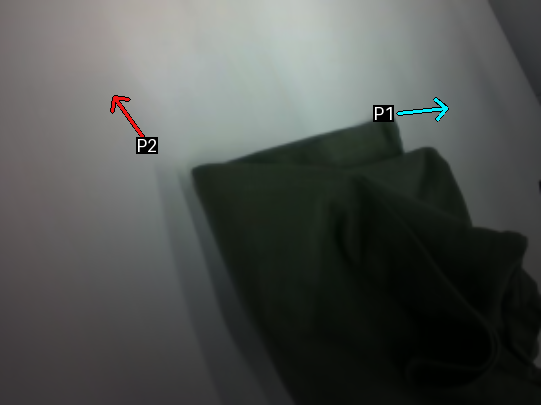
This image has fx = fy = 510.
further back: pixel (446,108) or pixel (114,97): pixel (446,108)
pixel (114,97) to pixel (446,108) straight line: 0.386 metres
